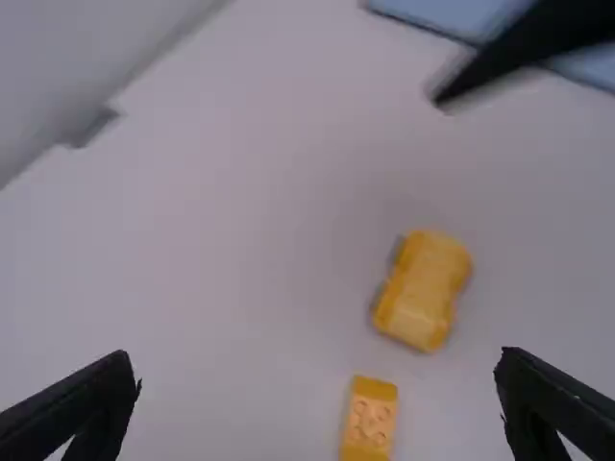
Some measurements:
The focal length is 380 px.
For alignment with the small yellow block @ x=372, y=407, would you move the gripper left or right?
right

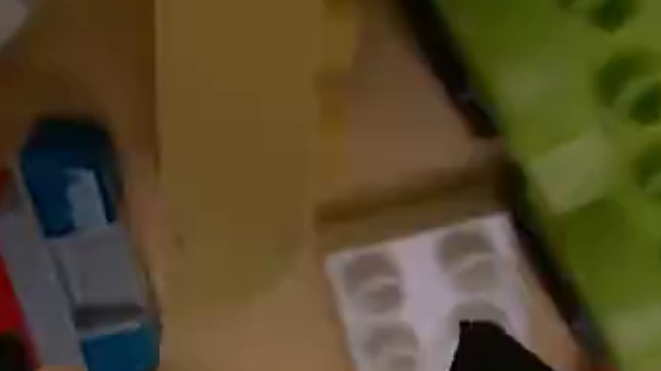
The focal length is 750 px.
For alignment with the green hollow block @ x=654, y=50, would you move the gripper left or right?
right

